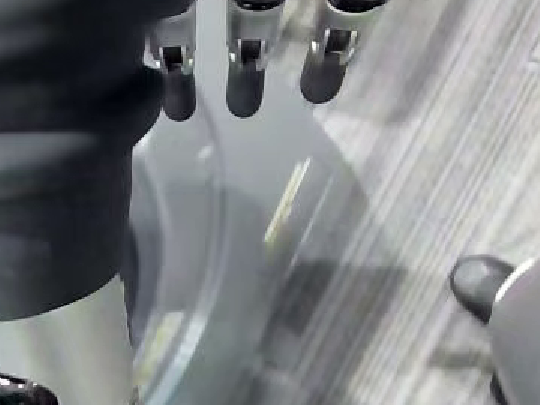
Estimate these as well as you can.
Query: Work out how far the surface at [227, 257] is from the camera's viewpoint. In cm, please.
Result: Approx. 43.3cm
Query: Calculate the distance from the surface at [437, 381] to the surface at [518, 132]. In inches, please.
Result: Approx. 12.1in
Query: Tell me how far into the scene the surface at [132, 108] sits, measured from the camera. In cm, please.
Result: Approx. 5.5cm
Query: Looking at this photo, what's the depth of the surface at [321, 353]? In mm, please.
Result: Approx. 619mm
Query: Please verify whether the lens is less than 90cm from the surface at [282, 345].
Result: Yes
